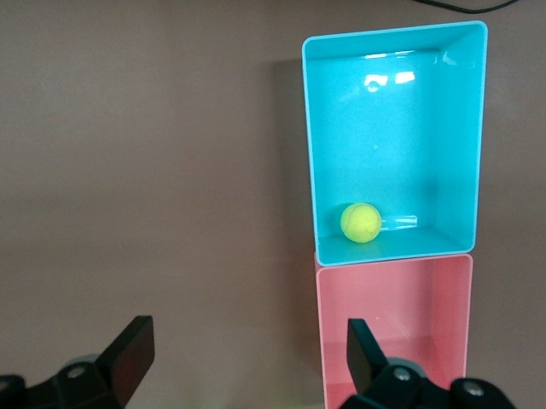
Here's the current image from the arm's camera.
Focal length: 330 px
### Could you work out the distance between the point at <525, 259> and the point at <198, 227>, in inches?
23.9

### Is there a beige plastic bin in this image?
Nope

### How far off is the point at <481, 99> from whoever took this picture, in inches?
17.8

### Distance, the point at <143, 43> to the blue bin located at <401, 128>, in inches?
17.2

